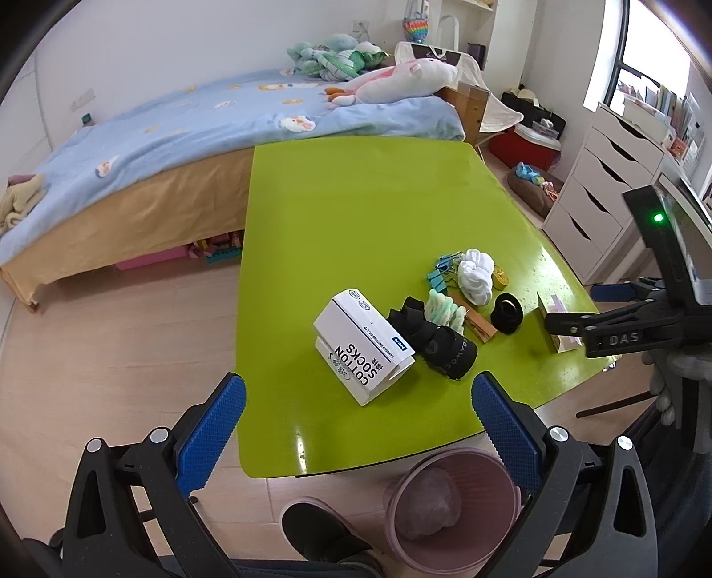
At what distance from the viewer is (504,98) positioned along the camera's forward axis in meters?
1.221

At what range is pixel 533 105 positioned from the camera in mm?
1071

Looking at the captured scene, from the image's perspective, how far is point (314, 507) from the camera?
409 millimetres

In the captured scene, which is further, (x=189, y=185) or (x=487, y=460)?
(x=189, y=185)

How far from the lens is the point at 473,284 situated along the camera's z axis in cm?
24.3

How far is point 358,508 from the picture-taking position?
1.440 feet

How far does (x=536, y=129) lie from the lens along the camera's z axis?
1137 millimetres

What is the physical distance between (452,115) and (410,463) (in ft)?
2.668

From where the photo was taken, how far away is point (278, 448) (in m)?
0.181

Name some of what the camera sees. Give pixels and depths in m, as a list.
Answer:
- green table (356,200): 0.367 m
- pink trash bin (452,507): 0.409 m
- bed (178,147): 0.452 m

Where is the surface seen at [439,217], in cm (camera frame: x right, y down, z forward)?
(11.2, -11.7, 36.0)

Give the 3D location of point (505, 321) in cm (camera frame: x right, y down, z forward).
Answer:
(14.7, 2.0, 24.7)

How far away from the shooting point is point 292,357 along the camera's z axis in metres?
0.227

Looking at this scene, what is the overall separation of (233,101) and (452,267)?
3.307ft

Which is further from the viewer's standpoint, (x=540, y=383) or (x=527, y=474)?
(x=540, y=383)

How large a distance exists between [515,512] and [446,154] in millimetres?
680

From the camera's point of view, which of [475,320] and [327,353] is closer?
[327,353]

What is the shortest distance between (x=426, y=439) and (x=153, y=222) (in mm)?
765
